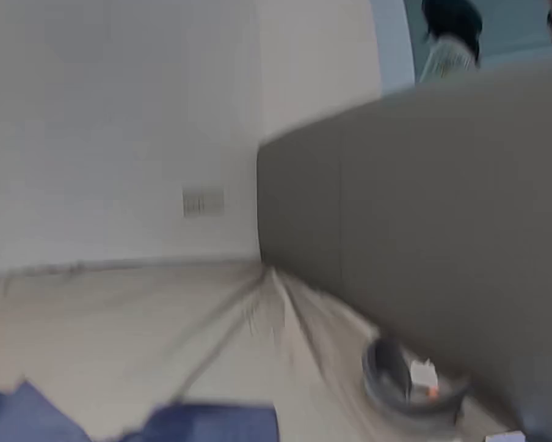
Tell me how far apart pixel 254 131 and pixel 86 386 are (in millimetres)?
1295

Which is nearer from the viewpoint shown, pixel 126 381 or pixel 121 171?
pixel 126 381

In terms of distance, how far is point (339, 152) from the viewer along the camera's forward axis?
0.865m

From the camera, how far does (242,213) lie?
1544mm

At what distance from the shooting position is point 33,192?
4.023 ft

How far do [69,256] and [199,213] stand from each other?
599mm

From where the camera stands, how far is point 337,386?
496 mm

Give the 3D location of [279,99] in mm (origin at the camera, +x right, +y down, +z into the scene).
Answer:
(32, -491, 1384)

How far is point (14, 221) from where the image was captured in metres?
1.200

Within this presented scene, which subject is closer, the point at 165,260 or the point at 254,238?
the point at 165,260

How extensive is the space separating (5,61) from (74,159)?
592 millimetres

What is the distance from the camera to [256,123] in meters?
1.535

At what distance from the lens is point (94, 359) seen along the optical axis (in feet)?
1.713

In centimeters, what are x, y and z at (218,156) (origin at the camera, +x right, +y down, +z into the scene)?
(-23.4, -28.1, 149.5)

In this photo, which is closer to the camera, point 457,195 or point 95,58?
point 457,195

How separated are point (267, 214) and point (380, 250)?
73.4 cm

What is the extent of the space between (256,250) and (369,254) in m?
0.870

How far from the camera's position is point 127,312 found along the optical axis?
2.539 feet

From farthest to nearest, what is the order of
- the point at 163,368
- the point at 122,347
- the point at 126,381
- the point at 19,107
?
the point at 19,107, the point at 122,347, the point at 163,368, the point at 126,381

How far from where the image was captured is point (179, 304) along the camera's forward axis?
845 millimetres

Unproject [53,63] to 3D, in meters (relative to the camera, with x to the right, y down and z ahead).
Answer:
(-0.872, -0.751, 1.219)

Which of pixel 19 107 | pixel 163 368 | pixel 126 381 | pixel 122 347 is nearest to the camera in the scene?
pixel 126 381

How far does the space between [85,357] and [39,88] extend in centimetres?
125.9
